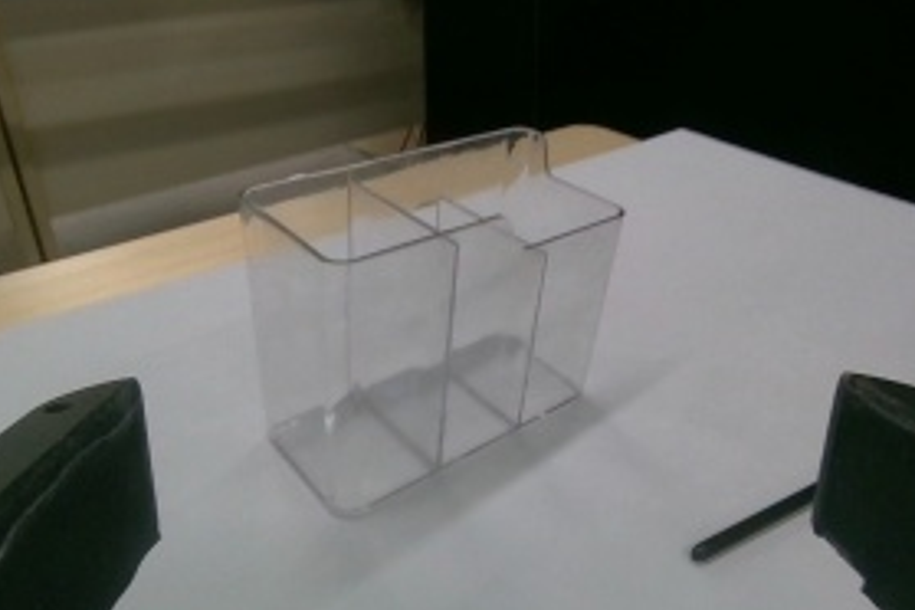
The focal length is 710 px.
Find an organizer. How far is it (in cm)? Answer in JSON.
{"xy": [441, 316], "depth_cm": 22.3}
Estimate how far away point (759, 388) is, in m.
0.32
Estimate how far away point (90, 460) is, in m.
0.07
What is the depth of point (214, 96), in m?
1.47
